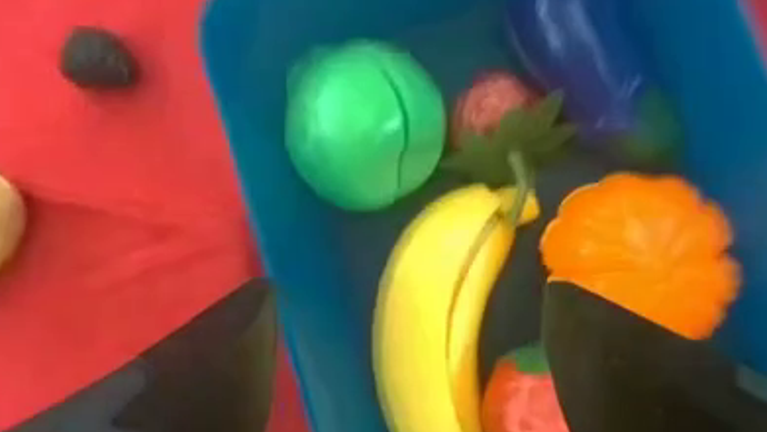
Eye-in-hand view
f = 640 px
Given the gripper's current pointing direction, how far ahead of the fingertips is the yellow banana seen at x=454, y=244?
about 76 mm
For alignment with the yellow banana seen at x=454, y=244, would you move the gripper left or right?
right
